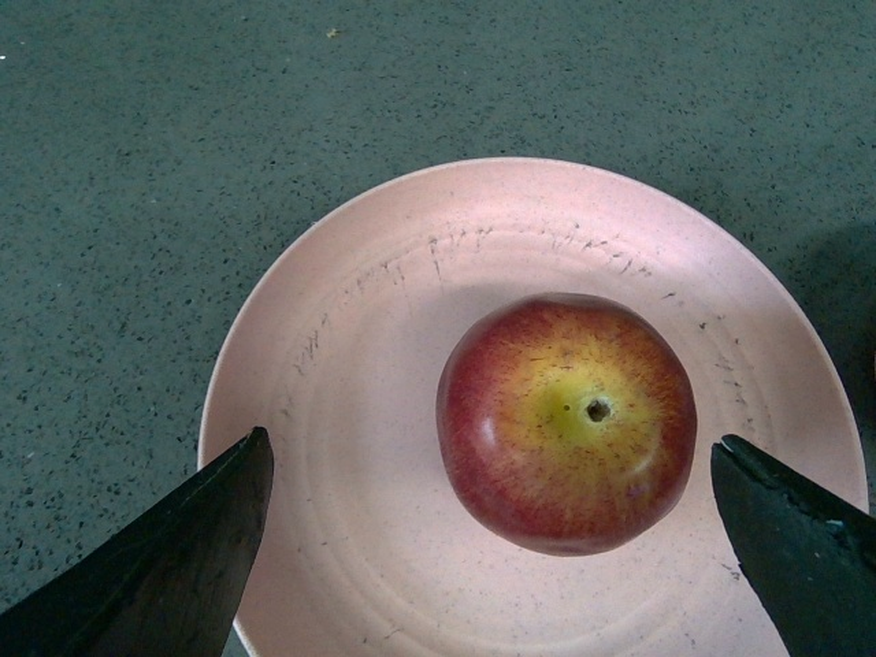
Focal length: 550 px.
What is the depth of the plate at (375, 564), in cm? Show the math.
True size ≈ 22.0 cm
Edge pixels: (205, 407), (849, 407)
Apparent size = 849 - 205 = 644 px
Distance = focal length * true size / apparent size = 550 * 22.0 / 644 = 18.8 cm
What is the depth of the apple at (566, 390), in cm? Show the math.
True size ≈ 7.3 cm
Edge pixels: (566, 293), (566, 555)
Apparent size = 555 - 293 = 262 px
Distance = focal length * true size / apparent size = 550 * 7.3 / 262 = 15.3 cm
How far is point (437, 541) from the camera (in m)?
0.191
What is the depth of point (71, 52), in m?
0.311
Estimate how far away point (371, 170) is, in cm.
26.8
